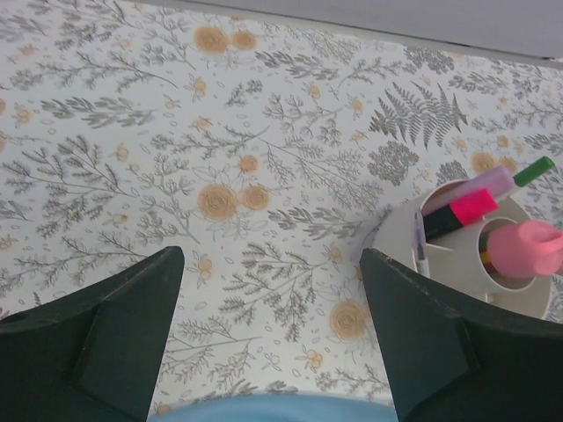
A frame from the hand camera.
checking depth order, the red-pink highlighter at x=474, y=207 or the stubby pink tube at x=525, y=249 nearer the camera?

The stubby pink tube

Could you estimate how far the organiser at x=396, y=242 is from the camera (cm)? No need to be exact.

Around 31 centimeters

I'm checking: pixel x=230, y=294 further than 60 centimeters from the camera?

No

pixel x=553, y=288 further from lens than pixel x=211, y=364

Yes

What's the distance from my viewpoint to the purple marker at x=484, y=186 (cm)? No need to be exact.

Around 30 centimeters

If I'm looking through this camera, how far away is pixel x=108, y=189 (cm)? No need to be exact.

Around 33 centimeters

